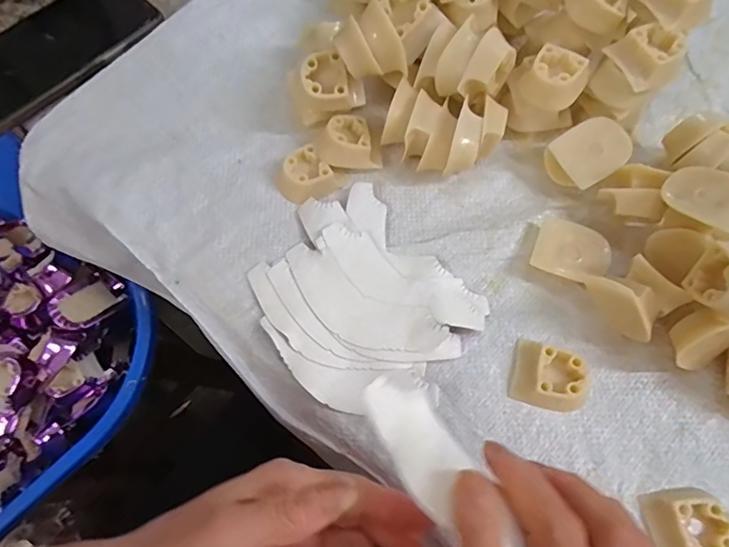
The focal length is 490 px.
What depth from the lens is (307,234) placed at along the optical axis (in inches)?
12.87

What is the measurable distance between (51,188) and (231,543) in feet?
0.942

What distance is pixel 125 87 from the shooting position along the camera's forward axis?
370 mm

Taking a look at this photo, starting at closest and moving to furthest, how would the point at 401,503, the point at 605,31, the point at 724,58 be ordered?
1. the point at 401,503
2. the point at 605,31
3. the point at 724,58

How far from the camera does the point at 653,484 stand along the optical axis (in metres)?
0.276

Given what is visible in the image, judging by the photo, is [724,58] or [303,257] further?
[724,58]

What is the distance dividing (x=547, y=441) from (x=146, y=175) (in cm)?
31.8

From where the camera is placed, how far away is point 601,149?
31.9 cm

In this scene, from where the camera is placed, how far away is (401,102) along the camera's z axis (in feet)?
1.071

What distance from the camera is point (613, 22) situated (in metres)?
0.317

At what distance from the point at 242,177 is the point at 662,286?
28.3 centimetres

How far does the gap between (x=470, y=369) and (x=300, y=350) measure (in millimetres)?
106

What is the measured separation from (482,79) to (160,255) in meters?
0.241

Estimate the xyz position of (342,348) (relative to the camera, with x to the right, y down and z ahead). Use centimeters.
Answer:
(-1.4, 4.6, 30.2)

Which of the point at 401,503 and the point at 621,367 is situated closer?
the point at 401,503

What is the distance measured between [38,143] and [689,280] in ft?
1.436

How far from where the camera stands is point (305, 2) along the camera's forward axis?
16.30 inches

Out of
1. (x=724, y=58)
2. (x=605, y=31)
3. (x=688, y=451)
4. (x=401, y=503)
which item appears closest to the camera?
(x=401, y=503)

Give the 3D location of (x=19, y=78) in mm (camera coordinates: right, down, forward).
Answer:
(-290, -164, 417)

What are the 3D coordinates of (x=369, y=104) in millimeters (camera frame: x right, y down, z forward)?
(4, -128, 368)

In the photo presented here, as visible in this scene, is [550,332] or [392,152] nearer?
[550,332]

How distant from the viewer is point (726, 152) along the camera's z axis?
0.977 feet

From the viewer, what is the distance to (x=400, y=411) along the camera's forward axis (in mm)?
220
